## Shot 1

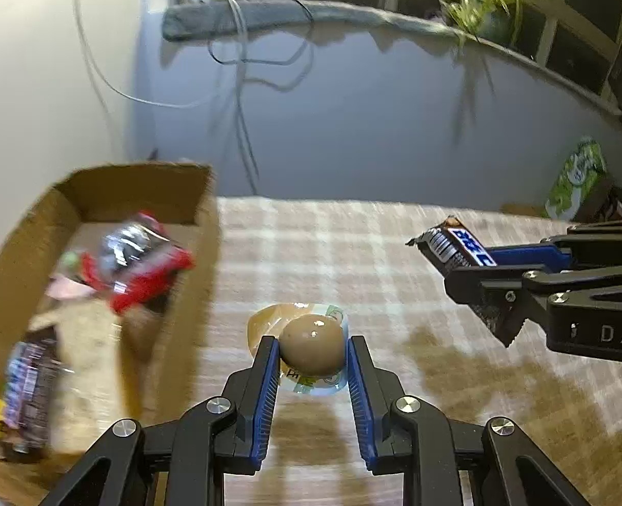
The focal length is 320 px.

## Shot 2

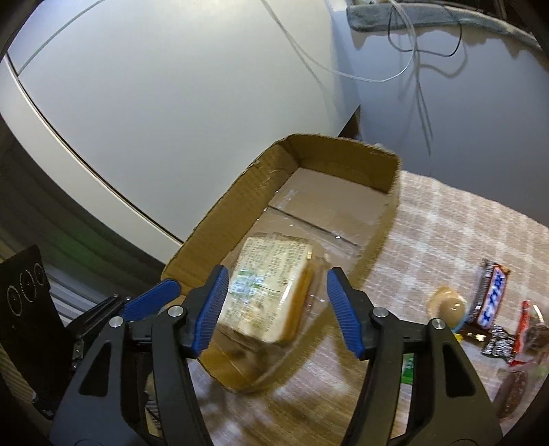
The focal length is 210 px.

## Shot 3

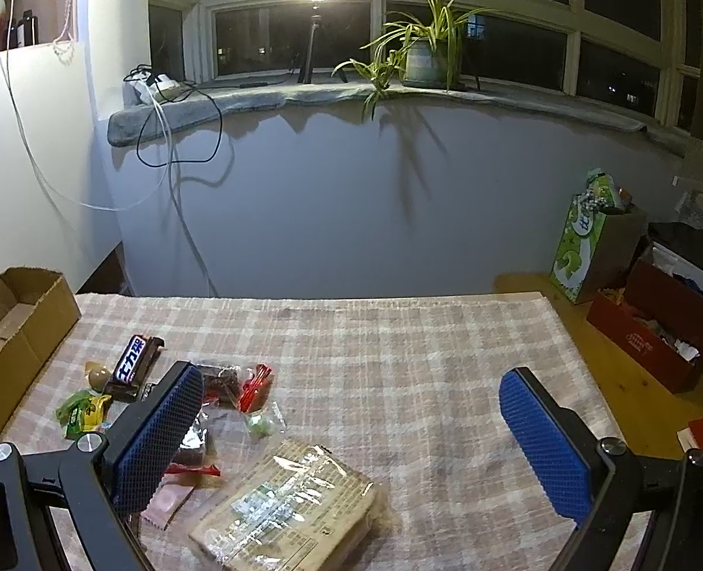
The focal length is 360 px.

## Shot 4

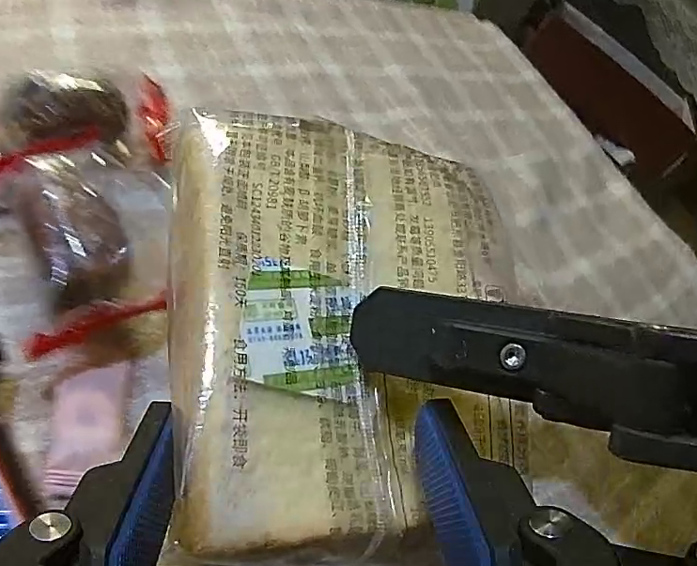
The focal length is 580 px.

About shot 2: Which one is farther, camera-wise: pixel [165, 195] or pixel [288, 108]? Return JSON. {"result": "pixel [288, 108]"}
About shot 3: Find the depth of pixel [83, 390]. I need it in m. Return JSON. {"result_m": 0.276}
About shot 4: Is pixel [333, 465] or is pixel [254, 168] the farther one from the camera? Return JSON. {"result": "pixel [254, 168]"}
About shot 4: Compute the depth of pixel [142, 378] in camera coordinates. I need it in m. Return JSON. {"result_m": 0.168}
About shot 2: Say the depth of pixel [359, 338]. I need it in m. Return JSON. {"result_m": 0.065}
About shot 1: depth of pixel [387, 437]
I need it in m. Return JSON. {"result_m": 0.068}
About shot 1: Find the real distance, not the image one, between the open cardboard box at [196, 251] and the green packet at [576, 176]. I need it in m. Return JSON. {"result_m": 1.006}
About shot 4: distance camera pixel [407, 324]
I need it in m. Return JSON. {"result_m": 0.115}
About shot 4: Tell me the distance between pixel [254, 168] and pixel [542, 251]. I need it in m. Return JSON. {"result_m": 0.200}
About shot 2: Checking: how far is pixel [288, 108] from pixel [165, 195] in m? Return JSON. {"result_m": 0.279}
